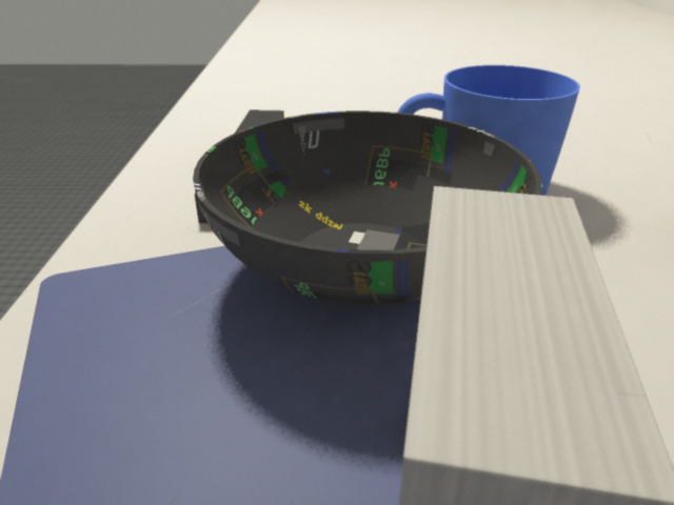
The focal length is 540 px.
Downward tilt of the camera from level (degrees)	32
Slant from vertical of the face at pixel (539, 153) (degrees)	4
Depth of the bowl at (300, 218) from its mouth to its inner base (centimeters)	5.5
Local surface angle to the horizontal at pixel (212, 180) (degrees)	74
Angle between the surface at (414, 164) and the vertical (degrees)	36
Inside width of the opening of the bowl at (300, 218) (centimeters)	15.9
